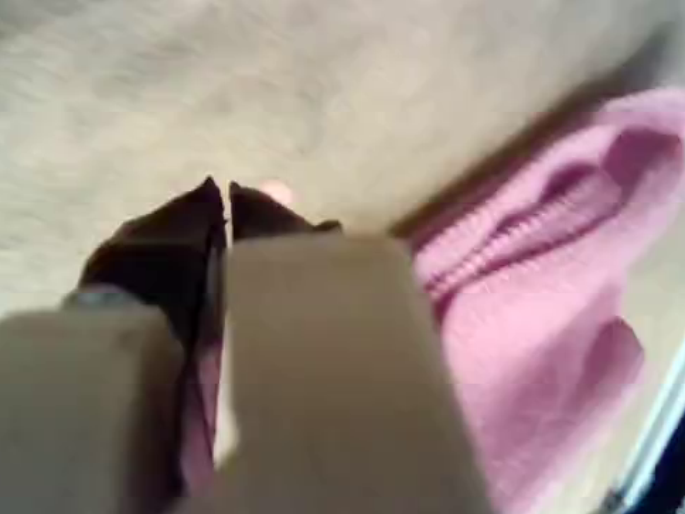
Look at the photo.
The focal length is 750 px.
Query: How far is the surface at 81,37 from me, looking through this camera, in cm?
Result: Roughly 8.5cm.
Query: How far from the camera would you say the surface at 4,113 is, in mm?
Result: 84mm from the camera.
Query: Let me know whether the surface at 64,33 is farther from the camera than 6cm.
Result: Yes.
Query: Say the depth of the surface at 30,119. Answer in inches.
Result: The camera is 3.4in from the surface at 30,119.
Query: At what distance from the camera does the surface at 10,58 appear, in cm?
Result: Depth: 8.1cm.
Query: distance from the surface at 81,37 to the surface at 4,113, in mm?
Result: My estimate is 12mm.
